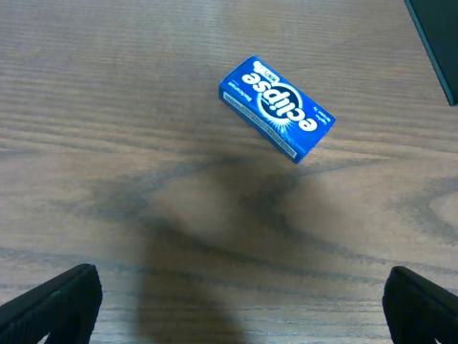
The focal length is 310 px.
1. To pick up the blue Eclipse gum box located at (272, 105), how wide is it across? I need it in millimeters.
39 mm
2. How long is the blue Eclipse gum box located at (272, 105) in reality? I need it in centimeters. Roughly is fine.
Estimated 8 cm.
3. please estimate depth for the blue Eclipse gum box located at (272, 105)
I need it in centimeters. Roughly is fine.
The blue Eclipse gum box located at (272, 105) sits about 21 cm away.
